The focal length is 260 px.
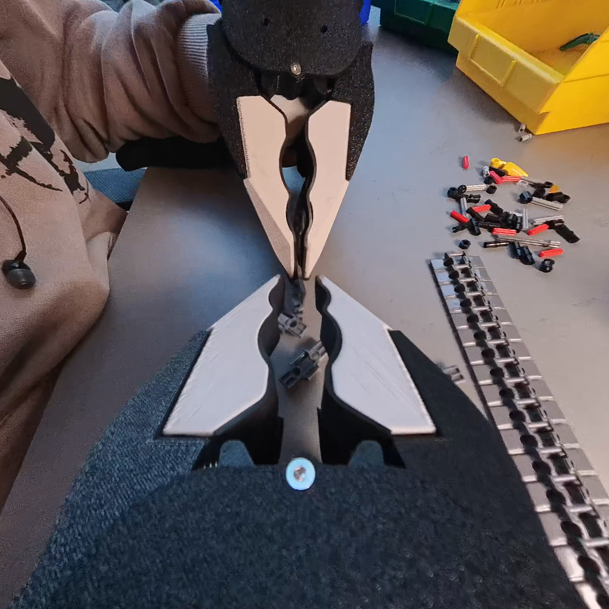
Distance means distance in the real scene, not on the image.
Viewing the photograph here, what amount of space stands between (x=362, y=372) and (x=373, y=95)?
0.158m

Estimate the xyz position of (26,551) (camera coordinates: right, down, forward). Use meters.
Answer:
(-0.142, 0.126, 0.134)

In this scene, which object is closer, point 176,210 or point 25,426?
point 25,426

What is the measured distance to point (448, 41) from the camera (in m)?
0.349

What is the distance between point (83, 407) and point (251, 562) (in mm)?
187

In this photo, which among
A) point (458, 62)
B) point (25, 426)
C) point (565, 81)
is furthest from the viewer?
point (458, 62)

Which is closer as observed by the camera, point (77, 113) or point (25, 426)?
point (25, 426)

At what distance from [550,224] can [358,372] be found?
0.244 m

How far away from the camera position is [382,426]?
0.211 ft

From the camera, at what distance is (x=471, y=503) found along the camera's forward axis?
0.051 meters

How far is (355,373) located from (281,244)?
0.105m

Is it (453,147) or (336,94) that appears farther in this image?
(453,147)

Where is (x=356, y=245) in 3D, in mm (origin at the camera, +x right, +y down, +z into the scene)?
(44, -50, 222)

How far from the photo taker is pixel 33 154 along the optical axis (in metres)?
0.184

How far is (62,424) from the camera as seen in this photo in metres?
0.164

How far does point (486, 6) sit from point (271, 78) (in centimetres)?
39.5

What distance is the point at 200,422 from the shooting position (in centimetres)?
6.5

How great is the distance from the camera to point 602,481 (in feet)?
0.439

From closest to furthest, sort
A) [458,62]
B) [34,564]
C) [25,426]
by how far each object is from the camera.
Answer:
[34,564]
[25,426]
[458,62]

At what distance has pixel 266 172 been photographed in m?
0.149

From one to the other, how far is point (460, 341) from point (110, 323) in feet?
0.829

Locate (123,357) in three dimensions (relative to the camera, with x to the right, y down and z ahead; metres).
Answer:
(-0.127, 0.037, 0.184)

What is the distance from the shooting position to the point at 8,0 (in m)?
0.185
